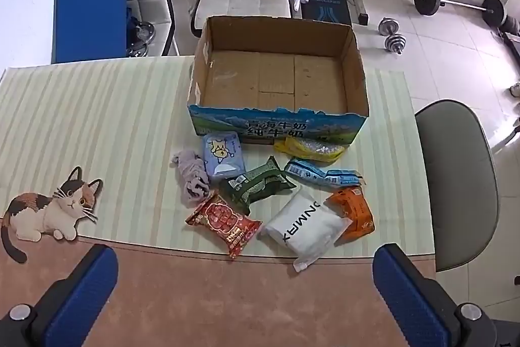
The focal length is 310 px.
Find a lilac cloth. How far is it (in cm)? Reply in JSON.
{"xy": [192, 178], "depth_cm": 59.0}
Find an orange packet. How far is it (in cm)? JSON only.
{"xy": [354, 213], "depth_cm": 55.2}
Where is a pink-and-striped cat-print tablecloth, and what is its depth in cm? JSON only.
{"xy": [41, 125], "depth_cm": 64.1}
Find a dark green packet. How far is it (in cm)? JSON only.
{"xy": [255, 188], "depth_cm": 58.3}
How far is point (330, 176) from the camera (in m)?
0.585
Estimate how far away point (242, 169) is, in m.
0.583
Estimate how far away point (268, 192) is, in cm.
58.1
